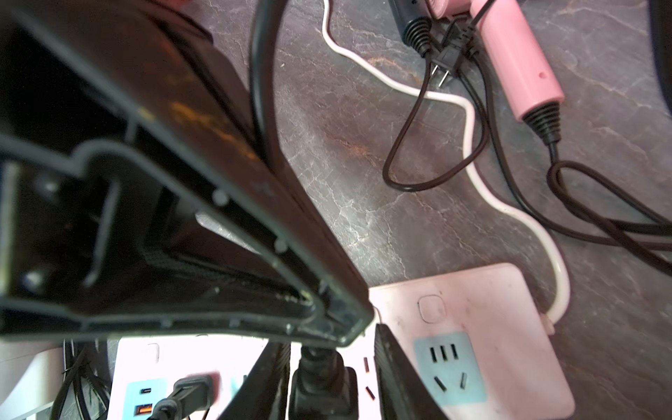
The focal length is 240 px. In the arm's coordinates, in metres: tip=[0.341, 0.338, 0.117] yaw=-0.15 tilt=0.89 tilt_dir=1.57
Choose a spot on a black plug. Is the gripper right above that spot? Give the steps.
Black plug: at (320, 385)
Going straight down, the gripper lands at: (333, 340)
Gap right in the image ≈ 0.000 m
Gap up in the image ≈ -0.010 m
Image right, in the arm's axes = (cos(yaw), sin(yaw)) = (cos(-0.15), sin(-0.15)) = (0.989, -0.149)
Image up, in the arm's axes = (-sin(yaw), cos(yaw)) = (0.149, 0.989)
Move = gap right × image right + gap up × image up = 0.000 × (0.989, -0.149) + (-0.010) × (0.149, 0.989) = (-0.001, -0.010) m
New position = tip + move = (0.341, 0.338) + (-0.001, -0.010) = (0.340, 0.328) m
Length of the move = √((-0.001)² + (-0.010)²) = 0.010 m
Lined up (within 0.02 m)? 0.010 < 0.02, so yes
